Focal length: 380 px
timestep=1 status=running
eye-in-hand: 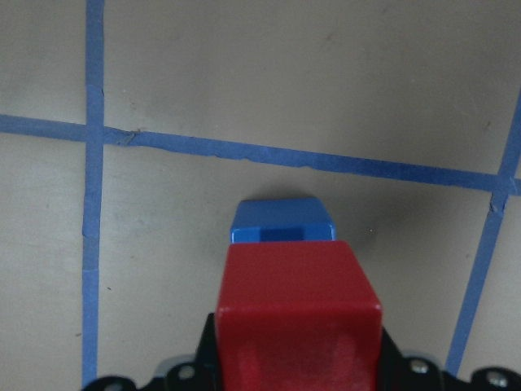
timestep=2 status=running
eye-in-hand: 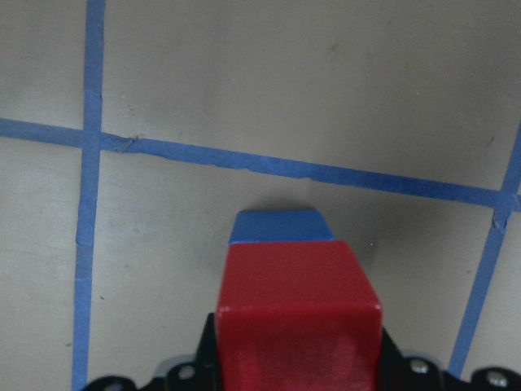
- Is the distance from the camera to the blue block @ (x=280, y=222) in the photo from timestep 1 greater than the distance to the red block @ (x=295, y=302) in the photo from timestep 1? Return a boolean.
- True
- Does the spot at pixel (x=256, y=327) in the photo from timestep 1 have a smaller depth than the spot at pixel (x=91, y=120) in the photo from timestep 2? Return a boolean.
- True
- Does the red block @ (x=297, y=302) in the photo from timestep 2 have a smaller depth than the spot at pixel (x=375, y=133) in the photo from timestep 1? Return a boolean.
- True
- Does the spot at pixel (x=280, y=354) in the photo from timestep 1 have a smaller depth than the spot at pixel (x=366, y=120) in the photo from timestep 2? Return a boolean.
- True
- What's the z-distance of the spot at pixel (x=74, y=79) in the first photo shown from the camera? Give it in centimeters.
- ~20.8 centimetres
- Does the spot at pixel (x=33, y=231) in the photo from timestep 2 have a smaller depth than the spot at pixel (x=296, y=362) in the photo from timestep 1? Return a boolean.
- False
